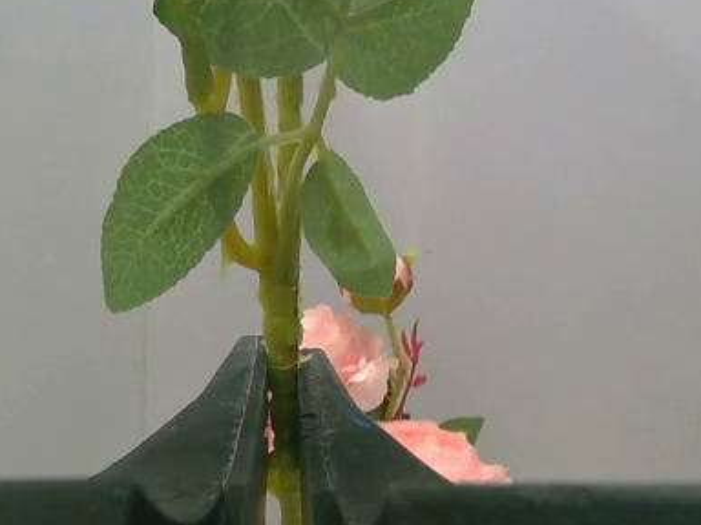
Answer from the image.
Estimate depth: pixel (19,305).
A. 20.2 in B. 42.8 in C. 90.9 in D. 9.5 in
A
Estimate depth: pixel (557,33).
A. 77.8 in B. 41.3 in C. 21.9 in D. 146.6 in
C
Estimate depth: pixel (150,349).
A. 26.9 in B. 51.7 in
A
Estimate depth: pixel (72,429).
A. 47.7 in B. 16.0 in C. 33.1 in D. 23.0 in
D
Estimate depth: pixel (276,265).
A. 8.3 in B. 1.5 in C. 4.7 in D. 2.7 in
C
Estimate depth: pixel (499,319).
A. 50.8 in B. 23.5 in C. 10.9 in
B
